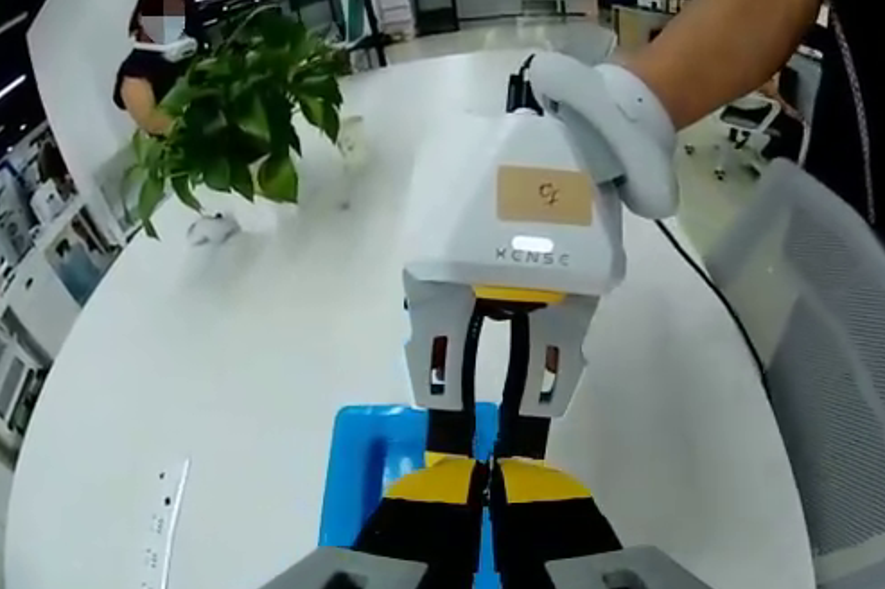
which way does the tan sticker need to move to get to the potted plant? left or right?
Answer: left
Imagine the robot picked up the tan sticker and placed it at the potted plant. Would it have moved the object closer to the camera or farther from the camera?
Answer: farther
